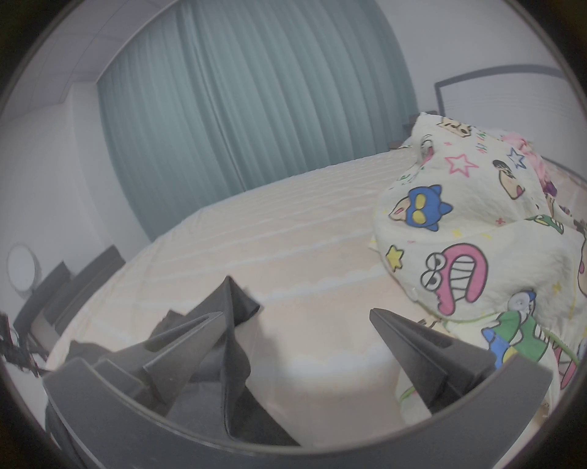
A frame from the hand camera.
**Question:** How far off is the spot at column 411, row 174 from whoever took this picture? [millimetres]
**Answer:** Estimated at 157 mm.

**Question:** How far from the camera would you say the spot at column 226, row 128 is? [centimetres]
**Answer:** I'd estimate 111.2 cm.

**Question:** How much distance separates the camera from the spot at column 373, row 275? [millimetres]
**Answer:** I'd estimate 145 mm.

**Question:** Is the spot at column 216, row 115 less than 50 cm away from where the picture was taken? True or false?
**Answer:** false

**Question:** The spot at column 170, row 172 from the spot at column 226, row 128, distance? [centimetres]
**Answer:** Roughly 76.7 cm.

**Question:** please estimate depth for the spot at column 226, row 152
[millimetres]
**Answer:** The spot at column 226, row 152 sits about 1213 mm away.

